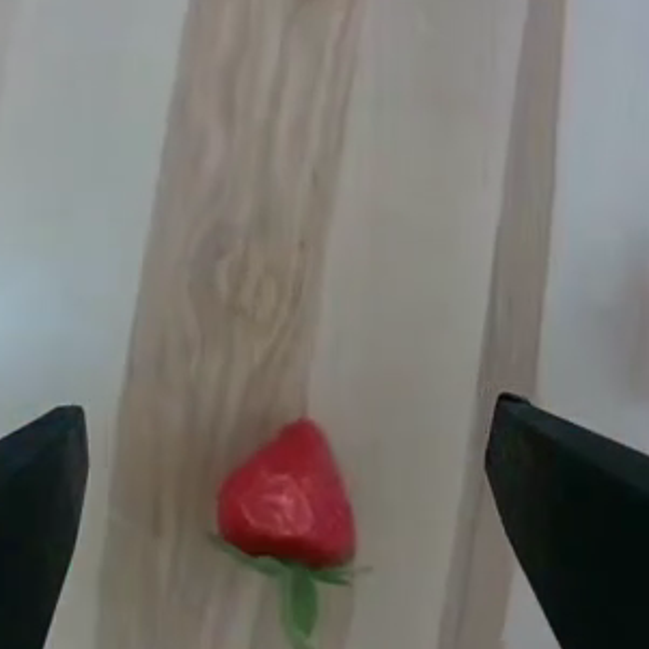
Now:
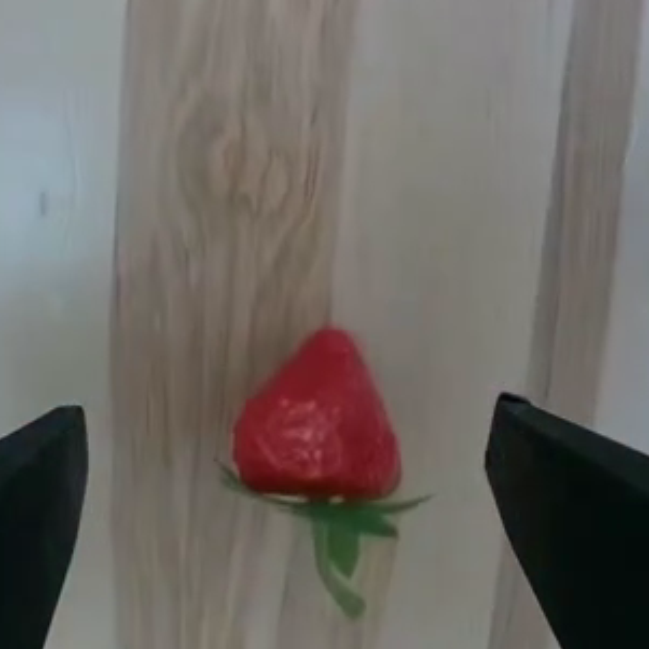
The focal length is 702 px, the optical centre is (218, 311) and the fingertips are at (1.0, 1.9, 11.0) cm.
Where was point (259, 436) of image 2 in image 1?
[241, 501]
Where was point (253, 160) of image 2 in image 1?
[251, 278]
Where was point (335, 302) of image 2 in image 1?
[310, 399]
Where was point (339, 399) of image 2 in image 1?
[310, 474]
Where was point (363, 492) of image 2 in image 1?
[325, 555]
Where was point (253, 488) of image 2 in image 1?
[232, 544]
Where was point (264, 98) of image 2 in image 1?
[263, 230]
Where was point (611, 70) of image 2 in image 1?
[532, 237]
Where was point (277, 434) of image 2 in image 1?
[256, 499]
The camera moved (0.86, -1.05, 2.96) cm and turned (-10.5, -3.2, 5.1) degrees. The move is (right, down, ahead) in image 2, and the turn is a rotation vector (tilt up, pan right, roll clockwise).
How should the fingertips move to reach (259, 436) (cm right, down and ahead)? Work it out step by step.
Same point in image 1: (241, 501)
Lens distortion: small
Without the rotation = (241, 501) rotated by (10.5, 3.2, -5.1) degrees = (290, 364)
Disparity in y = 364 - 436 = -72 px
Pixels from centre = 364 - 311 = 53 px
Depth = (focal length * move down - pixels from centre * move ahead) / disparity = (702 * (-1.05) - 53 * 2.96) / (-72) = (-737.1 - 156.88) / (-72) = -893.98 / (-72) = 12.4 cm
Right of the camera = (x - centre x) * depth / focal length = (259 - 218) * 12.4 / 702 = 0.7 cm
Down from the camera = (y - centre y) * depth / focal length = (436 - 311) * 12.4 / 702 = 2.2 cm
Offset = (right, down, depth) - fingertips = (0.7, 2.2, 12.4) - (1.0, 1.9, 11.0) = (-0.3, 0.3, 1.4) cm
If I closed now, would that point be between the fingertips? maybe
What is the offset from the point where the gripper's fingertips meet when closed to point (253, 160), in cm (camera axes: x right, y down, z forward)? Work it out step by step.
Same point in image 1: (251, 278)
Lens distortion: small
Without the rotation = (251, 278) rotated by (10.5, 3.2, -5.1) degrees = (283, 141)
Disparity in x = 283 - 253 = 30 px
Pixels from centre = 283 - 218 = 65 px
Depth = (focal length * move right - pixels from centre * move ahead) / disparity = (702 * 0.86 - 65 * 2.96) / 30 = (603.72 - 192.4) / 30 = 411.32 / 30 = 13.7 cm
Right of the camera = (x - centre x) * depth / focal length = (253 - 218) * 13.7 / 702 = 0.7 cm
Down from the camera = (y - centre y) * depth / focal length = (160 - 311) * 13.7 / 702 = -2.9 cm
Offset = (right, down, depth) - fingertips = (0.7, -2.9, 13.7) - (1.0, 1.9, 11.0) = (-0.3, -4.8, 2.7) cm
If I closed now, would that point be between the fingertips? no
